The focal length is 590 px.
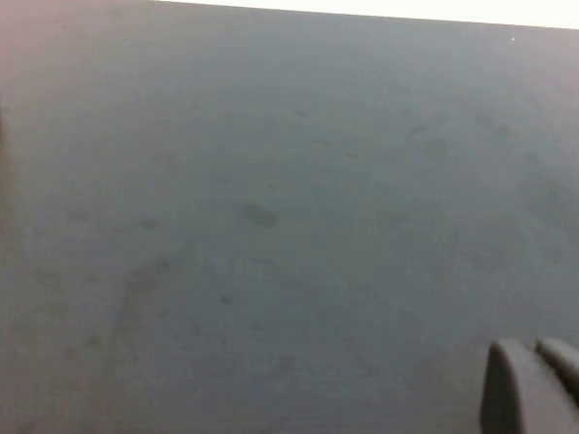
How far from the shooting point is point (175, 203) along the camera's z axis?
250 mm

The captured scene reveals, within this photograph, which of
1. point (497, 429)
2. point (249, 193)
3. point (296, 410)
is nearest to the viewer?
point (497, 429)

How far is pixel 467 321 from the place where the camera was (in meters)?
0.22

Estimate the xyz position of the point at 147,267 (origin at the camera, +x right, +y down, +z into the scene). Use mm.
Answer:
(-54, 19, 224)

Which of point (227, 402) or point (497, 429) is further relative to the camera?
point (227, 402)

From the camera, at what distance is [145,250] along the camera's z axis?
23.0 cm

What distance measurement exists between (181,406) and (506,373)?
0.12 m

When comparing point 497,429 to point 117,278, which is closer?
point 497,429

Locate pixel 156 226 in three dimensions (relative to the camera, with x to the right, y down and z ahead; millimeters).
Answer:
(-54, 4, 240)

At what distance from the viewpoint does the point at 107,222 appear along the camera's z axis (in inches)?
9.40

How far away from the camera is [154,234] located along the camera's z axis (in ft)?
0.78

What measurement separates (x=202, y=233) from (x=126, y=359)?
62mm

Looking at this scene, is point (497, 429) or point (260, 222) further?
point (260, 222)

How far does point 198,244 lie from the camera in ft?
0.77

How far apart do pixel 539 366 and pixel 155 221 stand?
17.3cm

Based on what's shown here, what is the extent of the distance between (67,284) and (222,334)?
0.06m

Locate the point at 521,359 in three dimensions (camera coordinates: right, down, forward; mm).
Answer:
(40, 25, 103)

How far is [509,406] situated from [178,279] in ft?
0.48

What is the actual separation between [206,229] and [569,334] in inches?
5.63

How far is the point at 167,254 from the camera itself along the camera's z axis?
0.23 meters

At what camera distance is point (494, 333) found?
21.4cm

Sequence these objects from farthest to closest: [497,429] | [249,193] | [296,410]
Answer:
[249,193], [296,410], [497,429]

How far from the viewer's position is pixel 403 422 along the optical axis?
0.19 metres
